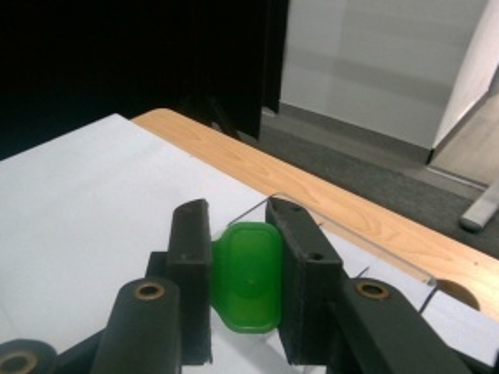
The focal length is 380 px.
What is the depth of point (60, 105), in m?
1.033
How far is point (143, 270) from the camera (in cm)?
38.1
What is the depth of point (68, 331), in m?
0.332
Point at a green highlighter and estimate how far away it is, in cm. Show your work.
Pixel: (246, 283)
Edges: (245, 333), (248, 223)
Span in pixels = sqrt((248 - 245)^2 + (333 - 223)^2) = 110 px
Real span: about 2.5 cm
Distance = focal length * real span / span in pixels = 380 * 2.5 / 110 = 8.6 cm
